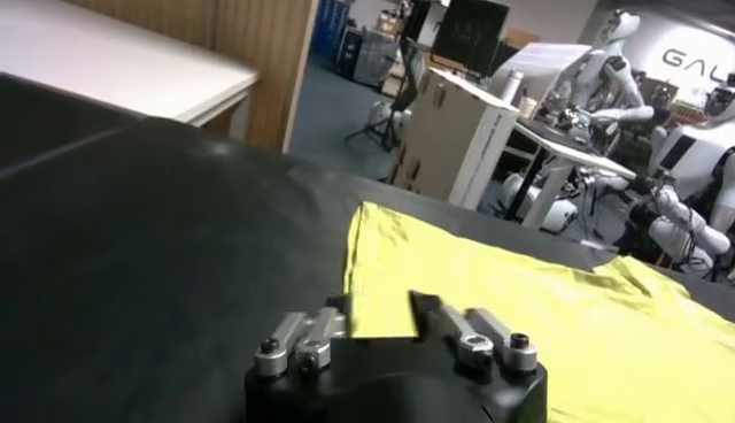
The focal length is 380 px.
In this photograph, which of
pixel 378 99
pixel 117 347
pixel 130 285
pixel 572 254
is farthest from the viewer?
pixel 378 99

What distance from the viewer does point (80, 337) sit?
212mm

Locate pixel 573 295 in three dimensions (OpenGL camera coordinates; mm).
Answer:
(233, -94, -424)

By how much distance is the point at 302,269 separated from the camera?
32.6 centimetres

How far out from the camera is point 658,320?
437 millimetres

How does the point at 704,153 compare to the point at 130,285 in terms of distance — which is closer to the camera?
the point at 130,285

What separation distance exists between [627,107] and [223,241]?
9.372 feet

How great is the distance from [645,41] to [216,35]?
6950 millimetres

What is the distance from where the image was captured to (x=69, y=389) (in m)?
0.188

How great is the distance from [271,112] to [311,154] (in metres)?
1.817

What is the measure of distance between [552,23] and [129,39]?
680.1cm

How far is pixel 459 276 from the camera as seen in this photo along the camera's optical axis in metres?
0.387

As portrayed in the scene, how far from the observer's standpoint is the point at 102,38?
794 millimetres

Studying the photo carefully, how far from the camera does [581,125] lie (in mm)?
2509

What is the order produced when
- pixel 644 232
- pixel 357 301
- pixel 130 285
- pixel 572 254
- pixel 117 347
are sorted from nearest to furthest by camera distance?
1. pixel 117 347
2. pixel 130 285
3. pixel 357 301
4. pixel 572 254
5. pixel 644 232

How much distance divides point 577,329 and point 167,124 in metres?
0.536

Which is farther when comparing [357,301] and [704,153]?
[704,153]

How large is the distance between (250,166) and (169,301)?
0.243 meters

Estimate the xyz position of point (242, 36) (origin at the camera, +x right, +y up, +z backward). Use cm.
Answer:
(-35.8, 50.5, -107.5)

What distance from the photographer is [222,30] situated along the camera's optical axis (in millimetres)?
1160

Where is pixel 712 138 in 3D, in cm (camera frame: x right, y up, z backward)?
(150.7, 32.4, -163.2)

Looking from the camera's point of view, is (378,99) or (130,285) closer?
(130,285)

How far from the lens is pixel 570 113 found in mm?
2502
